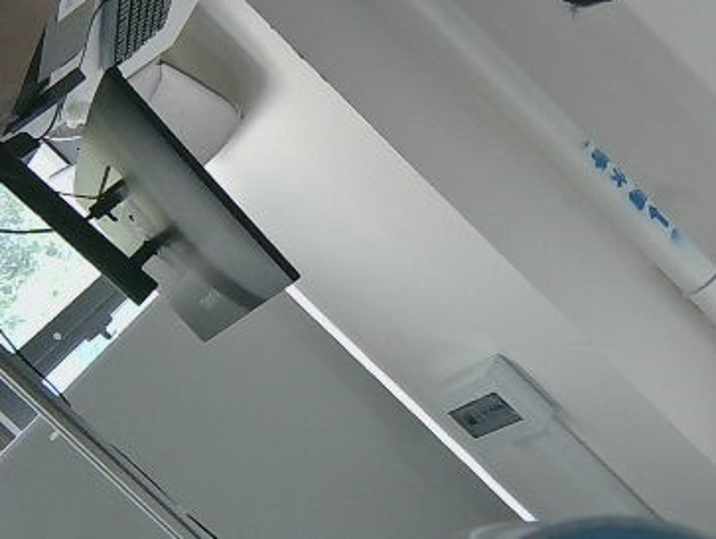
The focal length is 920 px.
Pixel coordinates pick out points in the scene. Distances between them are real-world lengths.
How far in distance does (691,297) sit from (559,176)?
499 mm

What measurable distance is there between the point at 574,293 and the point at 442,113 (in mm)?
601

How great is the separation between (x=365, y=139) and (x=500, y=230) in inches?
16.95

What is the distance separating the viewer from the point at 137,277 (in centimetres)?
121.1

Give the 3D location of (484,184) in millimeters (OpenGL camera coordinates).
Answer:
(339, 229, -2480)

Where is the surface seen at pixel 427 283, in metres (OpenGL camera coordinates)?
(0.199, -0.040, -2.667)

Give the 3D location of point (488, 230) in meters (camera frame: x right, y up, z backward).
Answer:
(0.343, 0.105, -2.442)

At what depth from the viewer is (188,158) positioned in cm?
100.7

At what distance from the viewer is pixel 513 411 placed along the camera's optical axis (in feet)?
8.928

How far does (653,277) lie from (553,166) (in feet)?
1.394

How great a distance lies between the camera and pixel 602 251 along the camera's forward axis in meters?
2.584

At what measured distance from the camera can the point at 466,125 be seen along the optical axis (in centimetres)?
251.7

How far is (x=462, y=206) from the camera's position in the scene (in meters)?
2.430

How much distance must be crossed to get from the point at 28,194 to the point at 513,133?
1663mm

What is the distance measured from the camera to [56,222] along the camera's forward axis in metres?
1.194

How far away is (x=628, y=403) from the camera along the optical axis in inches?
100.42

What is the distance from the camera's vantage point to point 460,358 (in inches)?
110.29
